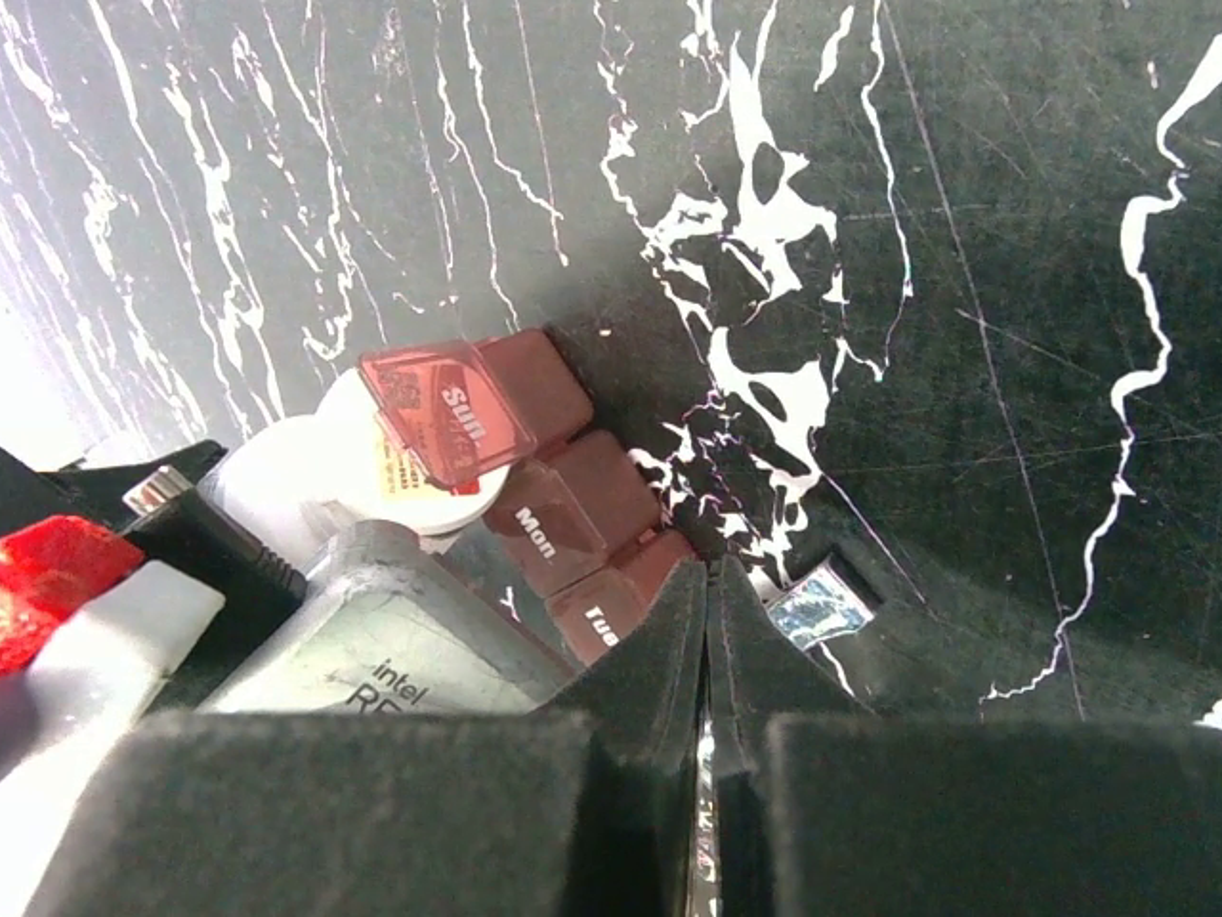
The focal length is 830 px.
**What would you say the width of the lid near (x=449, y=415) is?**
A gripper closing on the lid near (x=449, y=415) needs an opening of about 2.5 cm.

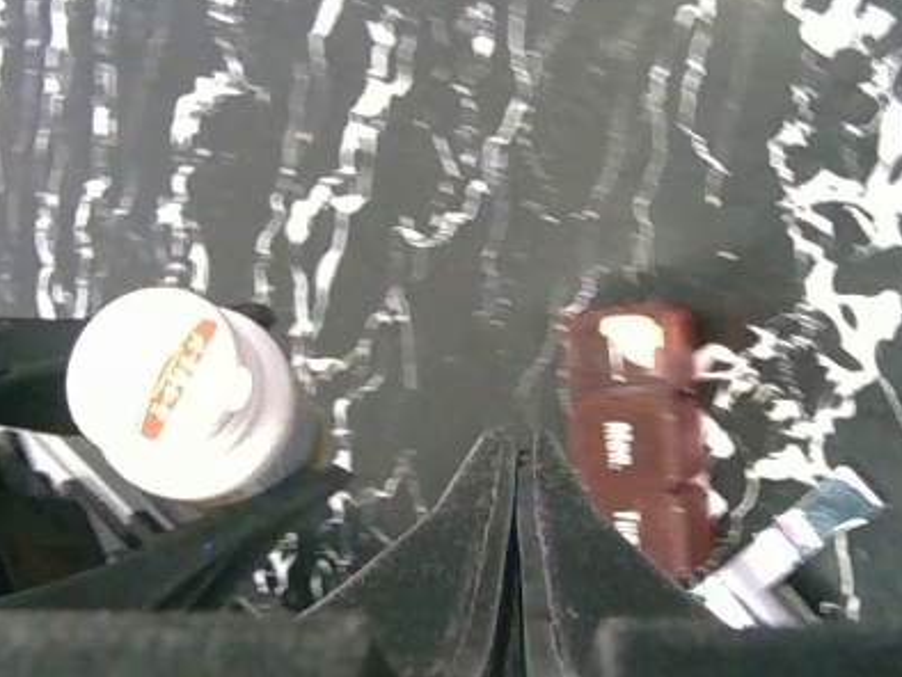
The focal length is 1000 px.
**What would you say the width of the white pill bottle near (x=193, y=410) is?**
A gripper closing on the white pill bottle near (x=193, y=410) needs an opening of about 4.7 cm.

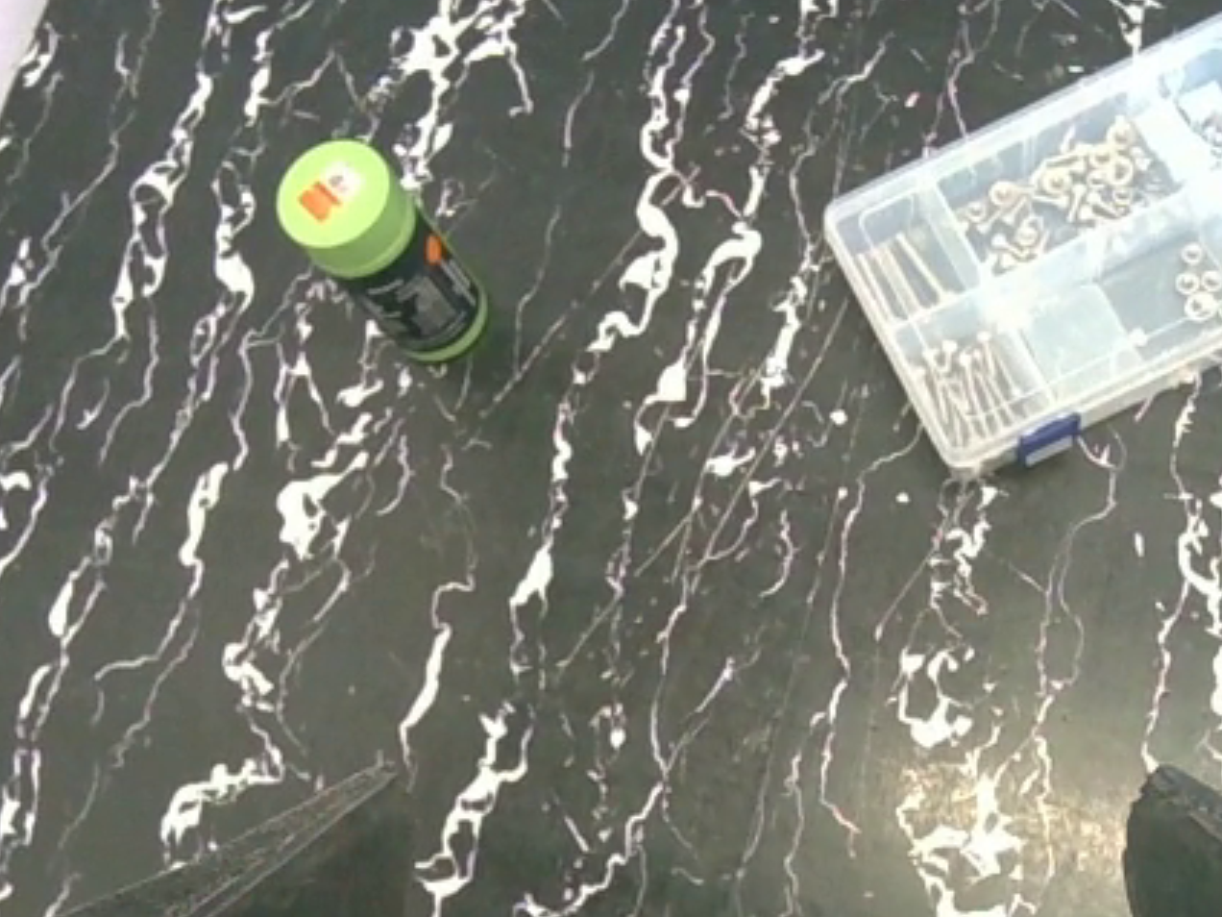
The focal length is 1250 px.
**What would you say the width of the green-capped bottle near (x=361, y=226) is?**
A gripper closing on the green-capped bottle near (x=361, y=226) needs an opening of about 4.5 cm.

